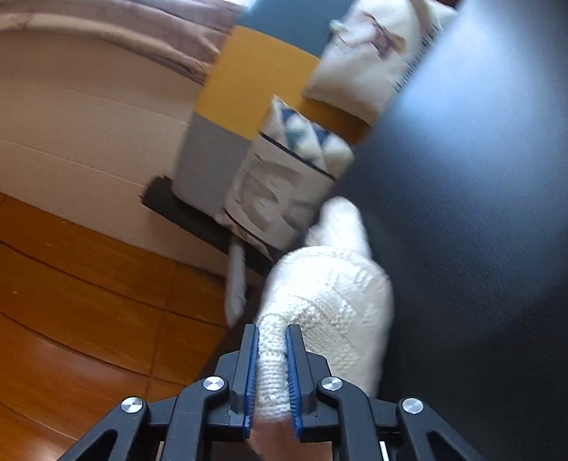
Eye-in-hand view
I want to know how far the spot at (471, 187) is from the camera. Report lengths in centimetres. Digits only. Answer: 18.9
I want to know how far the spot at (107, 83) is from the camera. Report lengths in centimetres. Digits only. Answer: 91.8
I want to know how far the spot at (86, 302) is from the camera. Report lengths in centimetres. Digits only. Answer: 99.5
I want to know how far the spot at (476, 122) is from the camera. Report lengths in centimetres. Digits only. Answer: 19.7
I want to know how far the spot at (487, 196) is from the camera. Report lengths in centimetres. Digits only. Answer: 17.0
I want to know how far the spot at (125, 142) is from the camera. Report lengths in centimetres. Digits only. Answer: 110.6
